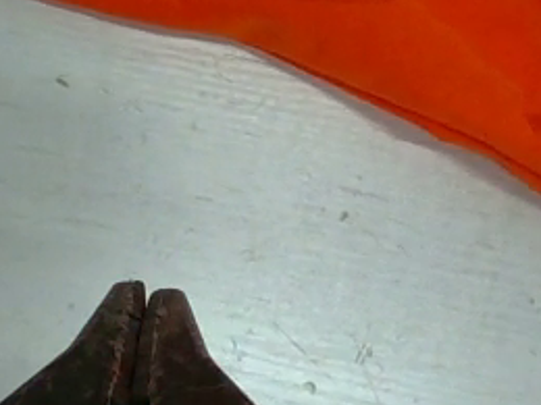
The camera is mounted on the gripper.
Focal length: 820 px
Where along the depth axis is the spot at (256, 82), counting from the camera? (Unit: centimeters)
24.6 cm.
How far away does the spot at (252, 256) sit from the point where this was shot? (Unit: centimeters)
25.2 cm.
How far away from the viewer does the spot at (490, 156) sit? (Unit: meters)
0.261 m.
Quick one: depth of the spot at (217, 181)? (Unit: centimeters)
24.7 cm.
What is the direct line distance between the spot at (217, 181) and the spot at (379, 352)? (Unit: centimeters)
7.6 cm.
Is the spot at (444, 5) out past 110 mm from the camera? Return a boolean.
True
